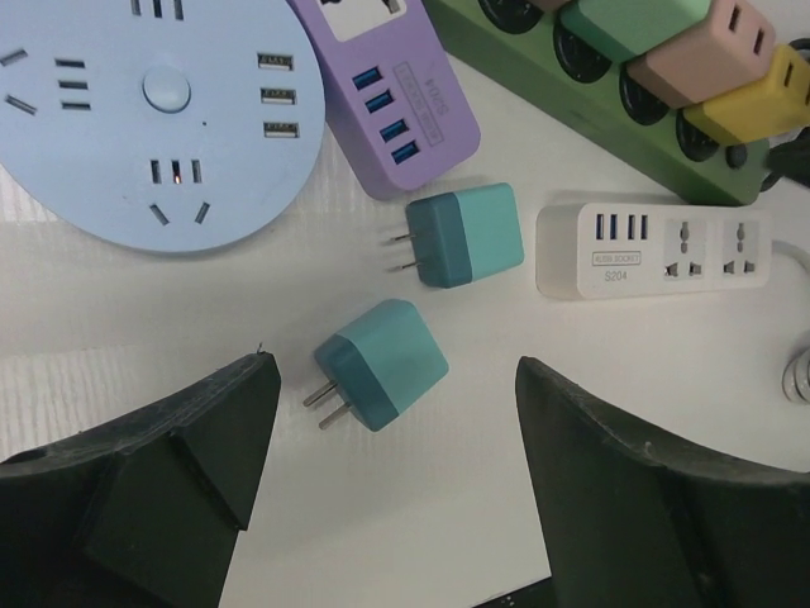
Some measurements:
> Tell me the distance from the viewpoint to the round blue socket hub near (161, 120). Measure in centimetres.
about 16.4 centimetres
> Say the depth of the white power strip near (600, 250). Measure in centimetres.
about 24.7 centimetres
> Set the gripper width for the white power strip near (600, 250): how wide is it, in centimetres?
about 4.8 centimetres
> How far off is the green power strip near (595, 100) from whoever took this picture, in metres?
about 0.240 metres
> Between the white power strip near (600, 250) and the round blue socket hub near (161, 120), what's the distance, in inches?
about 7.9 inches
